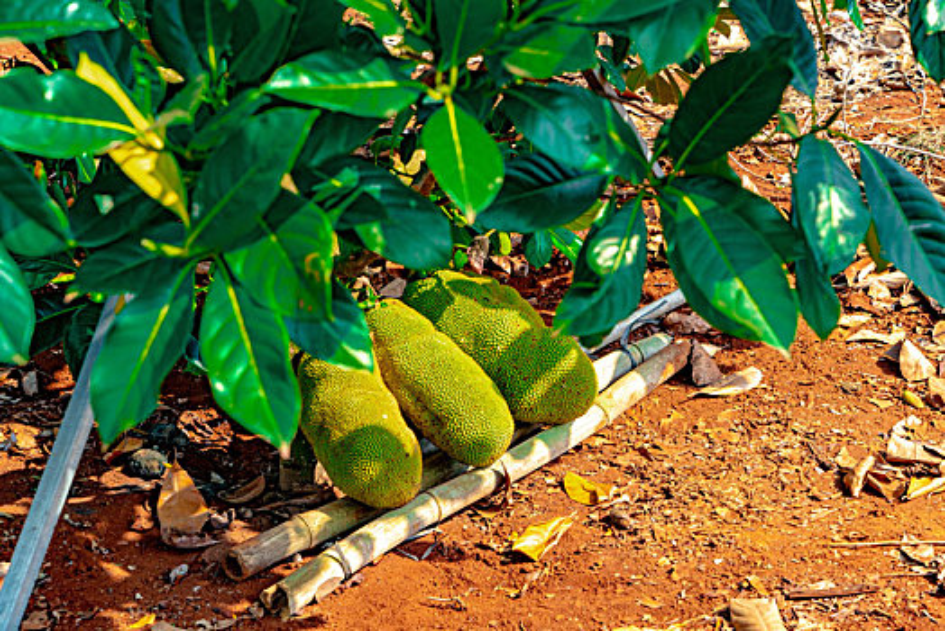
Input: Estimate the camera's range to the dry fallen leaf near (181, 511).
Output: about 2.54 meters
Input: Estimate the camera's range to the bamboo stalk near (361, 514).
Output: about 2.55 meters
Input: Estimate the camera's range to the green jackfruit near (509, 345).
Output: about 2.72 meters
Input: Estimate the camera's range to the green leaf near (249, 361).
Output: about 1.52 meters
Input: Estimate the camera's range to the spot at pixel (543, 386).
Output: about 2.69 meters
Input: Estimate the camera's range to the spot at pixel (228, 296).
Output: about 1.54 meters
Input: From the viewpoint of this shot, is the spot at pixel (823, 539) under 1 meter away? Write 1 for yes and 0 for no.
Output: 0
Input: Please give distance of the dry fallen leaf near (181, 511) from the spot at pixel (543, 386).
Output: about 0.67 meters
